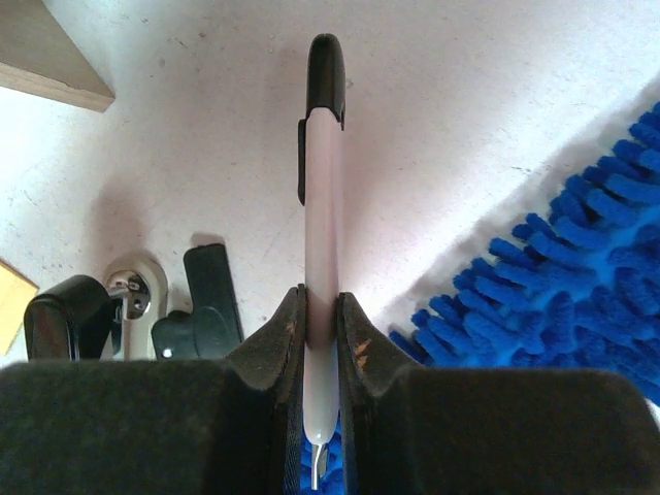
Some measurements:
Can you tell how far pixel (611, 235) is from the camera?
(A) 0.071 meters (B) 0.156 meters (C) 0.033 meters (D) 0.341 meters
B
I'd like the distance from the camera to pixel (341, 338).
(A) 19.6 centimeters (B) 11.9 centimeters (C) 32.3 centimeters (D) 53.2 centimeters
B
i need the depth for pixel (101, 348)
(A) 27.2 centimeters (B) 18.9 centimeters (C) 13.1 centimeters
B
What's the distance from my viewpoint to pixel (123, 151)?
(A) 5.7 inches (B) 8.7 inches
B
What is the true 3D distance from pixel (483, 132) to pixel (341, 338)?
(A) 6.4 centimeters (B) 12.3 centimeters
B
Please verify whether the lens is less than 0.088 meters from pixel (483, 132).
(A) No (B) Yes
A
